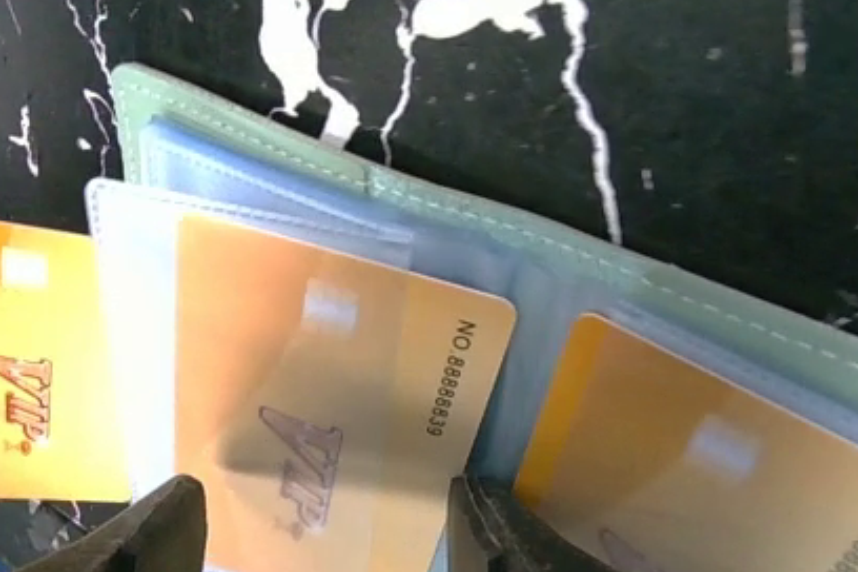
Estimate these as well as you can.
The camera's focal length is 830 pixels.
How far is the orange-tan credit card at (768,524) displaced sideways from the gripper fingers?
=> It's 0.063 m to the right.
